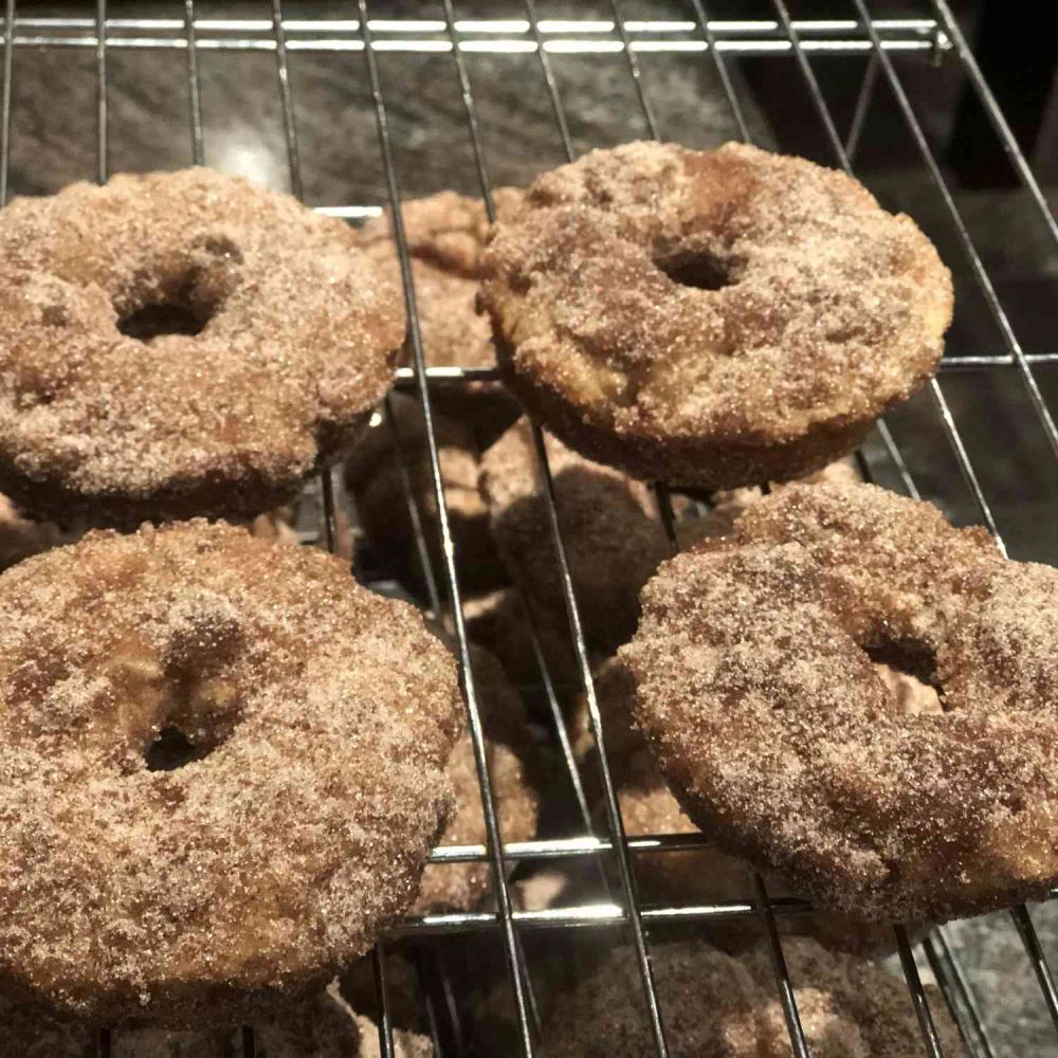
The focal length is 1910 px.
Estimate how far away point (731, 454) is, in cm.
31.9
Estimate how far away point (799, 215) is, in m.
0.342
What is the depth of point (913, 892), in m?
0.274
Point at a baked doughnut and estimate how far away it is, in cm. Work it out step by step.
Location: (710, 311)
Opposite edges: (485, 295), (945, 327)
Size in pixels = sqrt((945 - 485)^2 + (327 - 295)^2) = 461 px
True size: about 7.9 cm
Distance from the camera = focal length * true size / size in pixels = 1910 * 7.9 / 461 = 32.7 cm
